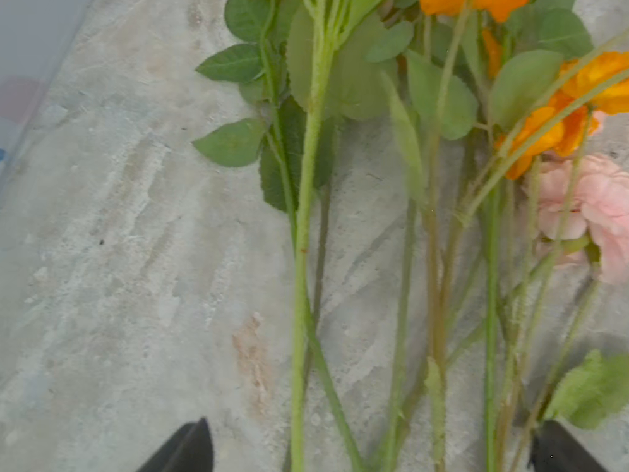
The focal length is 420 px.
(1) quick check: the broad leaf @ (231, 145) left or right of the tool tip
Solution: left
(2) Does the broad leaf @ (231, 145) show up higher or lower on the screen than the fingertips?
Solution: higher
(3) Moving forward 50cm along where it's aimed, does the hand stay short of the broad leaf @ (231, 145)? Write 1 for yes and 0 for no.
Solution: 0
